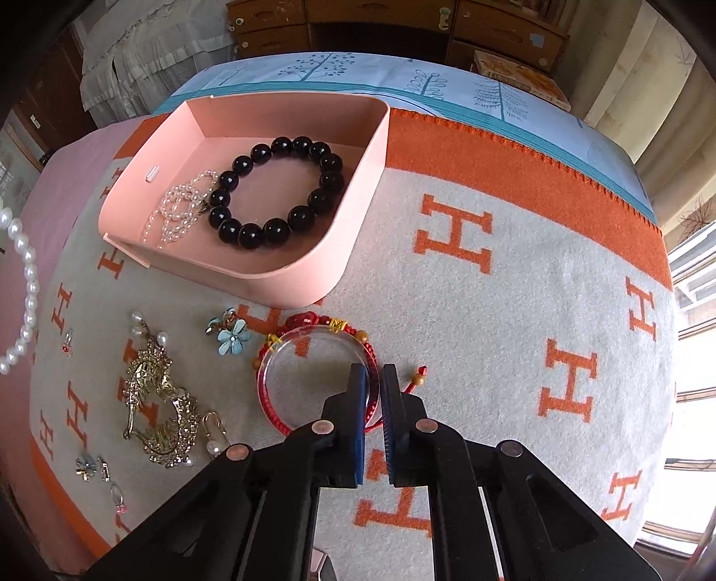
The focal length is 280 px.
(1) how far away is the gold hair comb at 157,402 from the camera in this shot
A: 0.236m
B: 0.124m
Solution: B
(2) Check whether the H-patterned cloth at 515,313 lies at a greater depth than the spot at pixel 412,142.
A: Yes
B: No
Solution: B
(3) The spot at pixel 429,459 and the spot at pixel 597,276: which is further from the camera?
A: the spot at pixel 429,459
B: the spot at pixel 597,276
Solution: B
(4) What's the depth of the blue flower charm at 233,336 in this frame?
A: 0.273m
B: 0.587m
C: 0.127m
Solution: C
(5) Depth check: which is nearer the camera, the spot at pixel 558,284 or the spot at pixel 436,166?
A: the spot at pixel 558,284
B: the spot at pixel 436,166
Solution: A
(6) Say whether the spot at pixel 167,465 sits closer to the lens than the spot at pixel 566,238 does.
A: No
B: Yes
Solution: B
